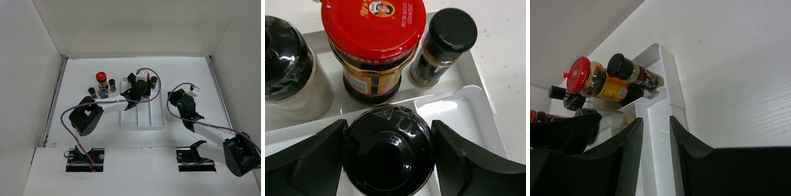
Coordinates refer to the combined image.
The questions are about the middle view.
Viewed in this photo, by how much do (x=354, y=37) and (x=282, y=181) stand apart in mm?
87

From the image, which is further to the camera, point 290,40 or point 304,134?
point 304,134

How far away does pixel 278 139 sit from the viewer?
223mm

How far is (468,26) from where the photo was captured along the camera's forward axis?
176mm

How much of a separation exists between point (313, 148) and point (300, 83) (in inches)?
3.11

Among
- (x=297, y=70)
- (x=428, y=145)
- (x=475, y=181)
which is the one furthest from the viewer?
(x=297, y=70)

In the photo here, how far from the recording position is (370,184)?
11.8 cm

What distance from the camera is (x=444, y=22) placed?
0.568 feet

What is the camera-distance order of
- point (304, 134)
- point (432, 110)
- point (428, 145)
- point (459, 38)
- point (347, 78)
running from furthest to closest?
point (432, 110), point (304, 134), point (347, 78), point (459, 38), point (428, 145)

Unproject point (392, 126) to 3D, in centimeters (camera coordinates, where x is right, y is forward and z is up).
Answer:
(-0.2, 12.6, -1.7)

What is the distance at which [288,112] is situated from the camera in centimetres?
19.8

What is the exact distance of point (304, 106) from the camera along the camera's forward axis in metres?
0.19

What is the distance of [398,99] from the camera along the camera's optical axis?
0.853 ft

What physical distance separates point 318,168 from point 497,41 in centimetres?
29.8

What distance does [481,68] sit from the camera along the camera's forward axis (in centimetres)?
29.1

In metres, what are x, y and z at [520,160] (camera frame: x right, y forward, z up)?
(0.157, 0.264, -0.077)

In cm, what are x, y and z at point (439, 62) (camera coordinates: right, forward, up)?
(4.0, 19.5, 3.2)

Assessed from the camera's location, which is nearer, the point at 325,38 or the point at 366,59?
the point at 366,59

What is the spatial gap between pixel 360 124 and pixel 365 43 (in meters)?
0.05

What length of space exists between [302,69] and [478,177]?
0.13m

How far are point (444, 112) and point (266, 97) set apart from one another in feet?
0.62

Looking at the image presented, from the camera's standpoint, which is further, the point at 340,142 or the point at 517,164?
the point at 340,142

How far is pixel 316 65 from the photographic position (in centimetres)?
17.3
